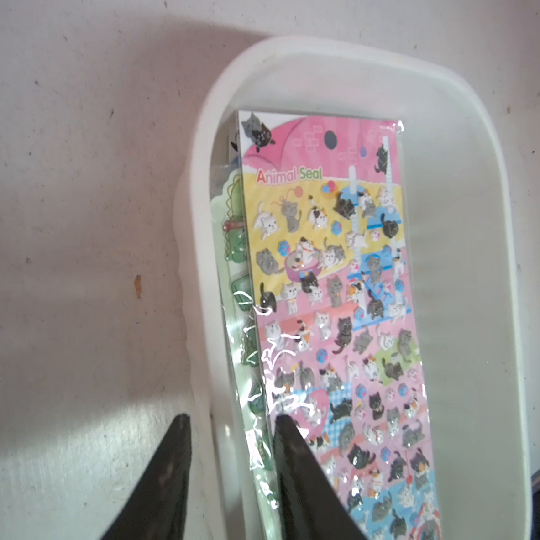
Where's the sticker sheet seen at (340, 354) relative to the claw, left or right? right
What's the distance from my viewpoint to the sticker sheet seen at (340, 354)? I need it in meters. 0.149
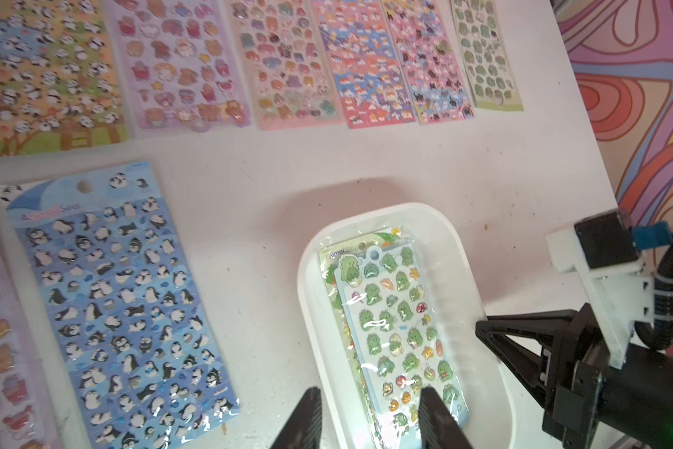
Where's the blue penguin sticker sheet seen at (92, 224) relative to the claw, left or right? left
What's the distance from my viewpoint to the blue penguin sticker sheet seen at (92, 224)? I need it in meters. 0.226
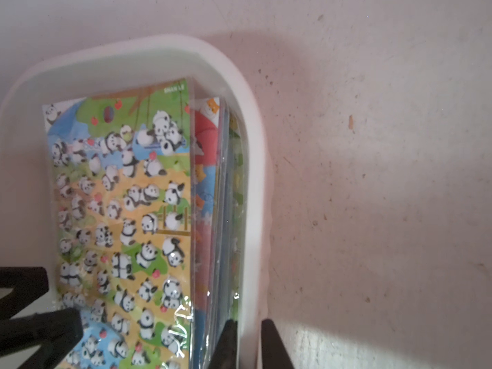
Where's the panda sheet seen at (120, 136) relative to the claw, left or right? left
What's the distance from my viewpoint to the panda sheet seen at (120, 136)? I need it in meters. 0.129
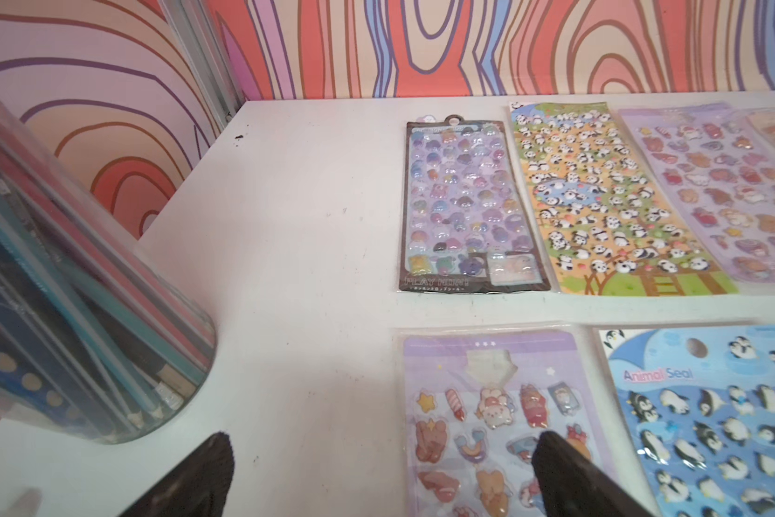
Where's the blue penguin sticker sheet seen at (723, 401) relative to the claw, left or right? right
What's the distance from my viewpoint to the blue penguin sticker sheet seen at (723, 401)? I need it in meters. 0.154
